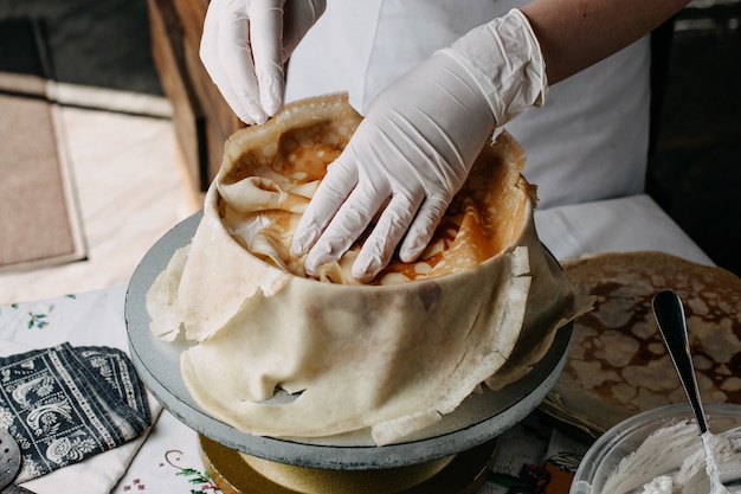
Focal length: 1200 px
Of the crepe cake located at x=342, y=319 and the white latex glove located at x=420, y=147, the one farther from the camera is the white latex glove.
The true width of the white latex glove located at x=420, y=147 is 3.3 inches.
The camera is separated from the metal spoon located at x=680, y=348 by 31.3 inches.
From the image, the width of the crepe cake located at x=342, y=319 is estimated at 10.8 inches.
